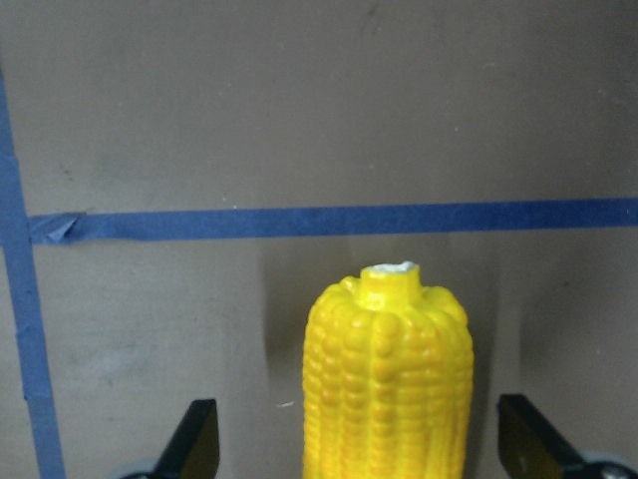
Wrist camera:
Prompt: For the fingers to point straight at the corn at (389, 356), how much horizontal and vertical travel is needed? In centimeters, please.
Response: right 0.6 cm; up 3.1 cm

